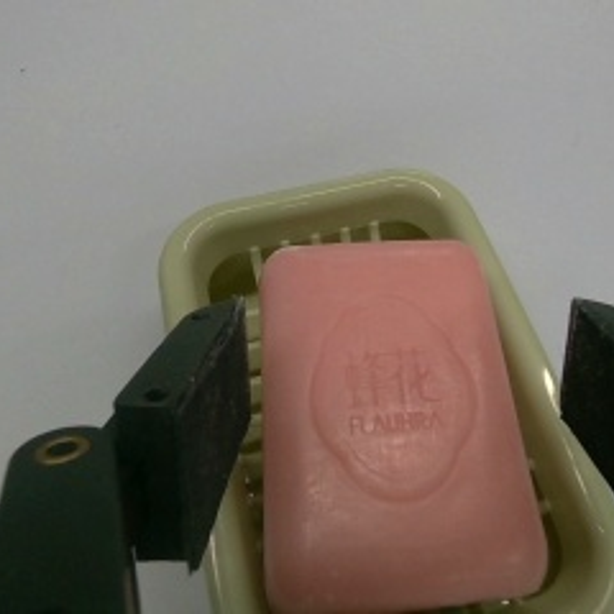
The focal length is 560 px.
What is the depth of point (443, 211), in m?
0.151
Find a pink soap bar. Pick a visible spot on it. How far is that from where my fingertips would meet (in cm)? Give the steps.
Where the fingertips would meet: at (395, 344), depth ~ 11.4 cm
Pink soap bar: at (405, 530), depth ~ 8.0 cm
Ahead = object depth - fingertip depth = 8.0 - 11.4 = -3.4 cm
Right of the fingertips ~ -0.1 cm
Down from the fingertips ~ 2.5 cm
Distance = sqrt(ahead**2 + right**2 + down**2) = sqrt((-3.4)**2 + (-0.1)**2 + 2.5**2) = 4.2 cm
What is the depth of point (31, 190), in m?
0.185
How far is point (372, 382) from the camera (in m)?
0.091
